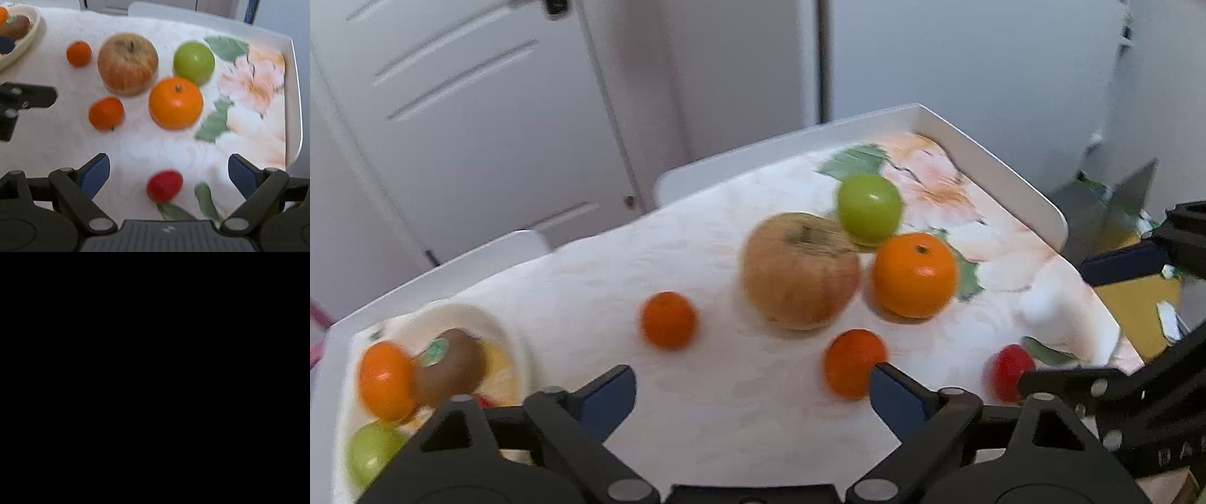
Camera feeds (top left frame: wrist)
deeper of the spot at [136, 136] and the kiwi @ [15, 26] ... the kiwi @ [15, 26]
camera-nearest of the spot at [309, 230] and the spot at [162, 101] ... the spot at [309, 230]
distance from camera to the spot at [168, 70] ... 30.1 cm
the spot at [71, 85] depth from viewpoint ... 28.9 cm
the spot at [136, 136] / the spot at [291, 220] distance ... 20.3 cm
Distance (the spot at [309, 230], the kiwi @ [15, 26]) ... 44.0 cm
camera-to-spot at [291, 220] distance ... 5.5 cm
